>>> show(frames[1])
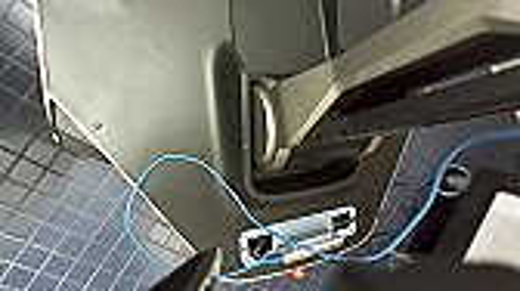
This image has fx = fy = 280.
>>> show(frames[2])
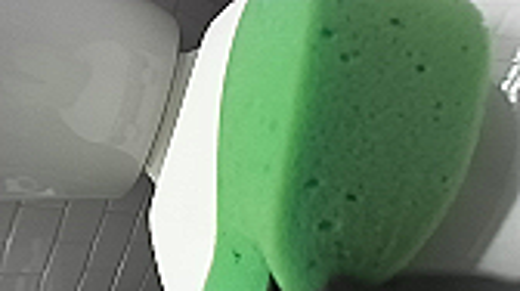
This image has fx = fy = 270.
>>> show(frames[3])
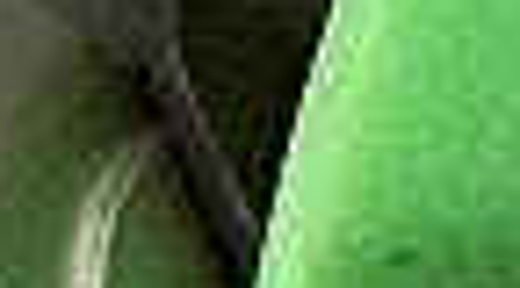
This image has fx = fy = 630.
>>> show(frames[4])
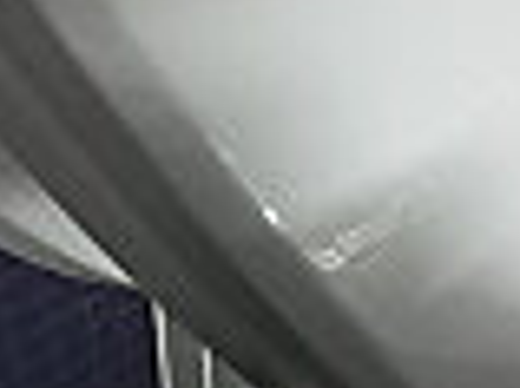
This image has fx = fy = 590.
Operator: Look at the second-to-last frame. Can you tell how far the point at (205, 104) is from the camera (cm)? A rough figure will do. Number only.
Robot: 15
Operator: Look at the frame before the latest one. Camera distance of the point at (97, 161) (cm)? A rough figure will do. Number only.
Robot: 15
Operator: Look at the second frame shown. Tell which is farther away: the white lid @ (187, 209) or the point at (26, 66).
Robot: point at (26, 66)
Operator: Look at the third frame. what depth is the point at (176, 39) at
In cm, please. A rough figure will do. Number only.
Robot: 16
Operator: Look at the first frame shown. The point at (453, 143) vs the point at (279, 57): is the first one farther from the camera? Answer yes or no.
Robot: yes
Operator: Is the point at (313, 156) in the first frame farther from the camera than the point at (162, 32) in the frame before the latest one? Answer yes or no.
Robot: yes
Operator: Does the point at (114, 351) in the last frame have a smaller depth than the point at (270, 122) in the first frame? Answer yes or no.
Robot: no
